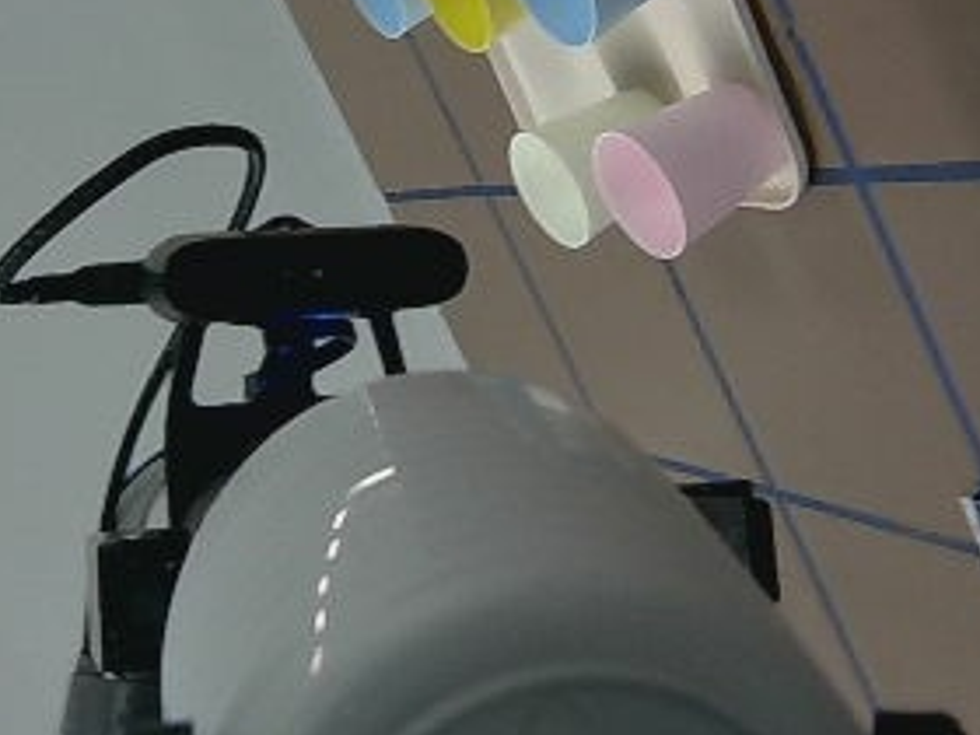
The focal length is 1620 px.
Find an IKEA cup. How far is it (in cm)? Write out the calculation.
Pixel: (673, 173)
Edges: (611, 209), (777, 126)
Span in pixels = √((777 − 611)² + (209 − 126)²) = 186 px
Real span ≈ 9.9 cm
Distance from the camera = focal length × real span / span in pixels = 1620 × 9.9 / 186 = 86.2 cm
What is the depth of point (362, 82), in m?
1.414
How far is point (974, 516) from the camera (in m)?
0.887
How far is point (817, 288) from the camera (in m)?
0.933
